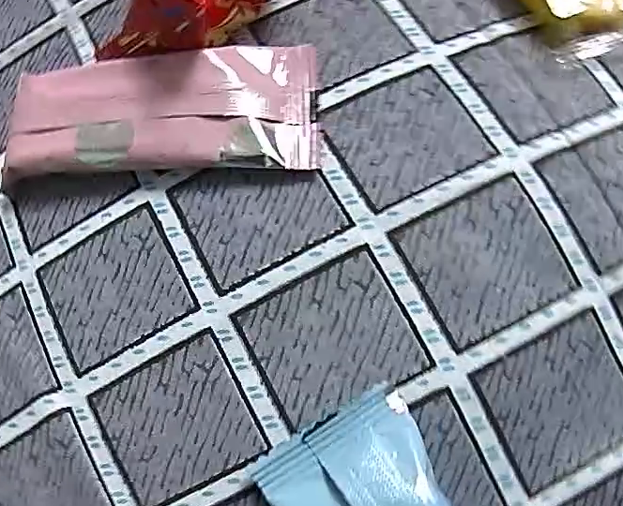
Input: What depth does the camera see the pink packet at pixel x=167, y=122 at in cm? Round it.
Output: 13 centimeters
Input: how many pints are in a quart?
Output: there are 2 pints in a quart.
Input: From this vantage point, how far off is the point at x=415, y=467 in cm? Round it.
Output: 11 centimeters
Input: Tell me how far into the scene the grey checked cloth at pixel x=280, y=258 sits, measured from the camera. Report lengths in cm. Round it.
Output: 12 centimeters
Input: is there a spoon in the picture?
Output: no, there isn't
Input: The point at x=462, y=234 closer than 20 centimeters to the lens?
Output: yep
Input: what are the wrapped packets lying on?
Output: a grey checked cloth
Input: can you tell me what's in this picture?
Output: a few shiny wrapped packets in pink, blue, red and yellow are spread out on a grey cloth with a white grid pattern.
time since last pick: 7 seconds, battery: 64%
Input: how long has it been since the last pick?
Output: it's been 7 seconds since the last pick.
